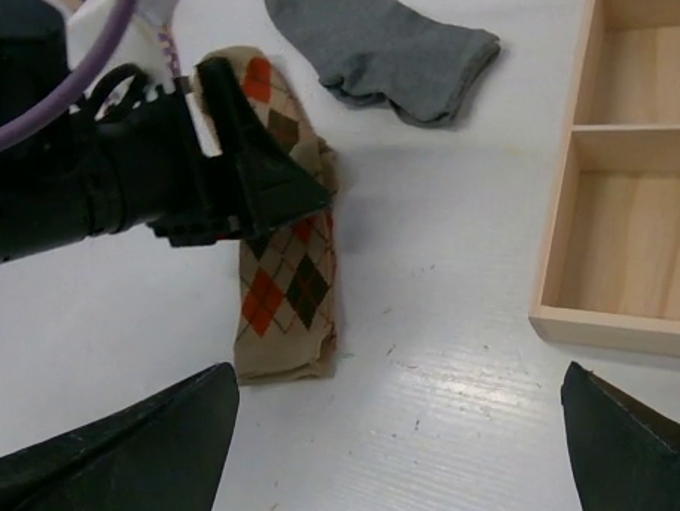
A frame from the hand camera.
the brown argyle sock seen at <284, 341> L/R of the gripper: left
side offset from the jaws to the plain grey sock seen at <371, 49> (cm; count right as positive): -3
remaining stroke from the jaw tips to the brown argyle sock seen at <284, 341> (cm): 15
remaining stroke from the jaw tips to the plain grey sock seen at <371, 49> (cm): 37
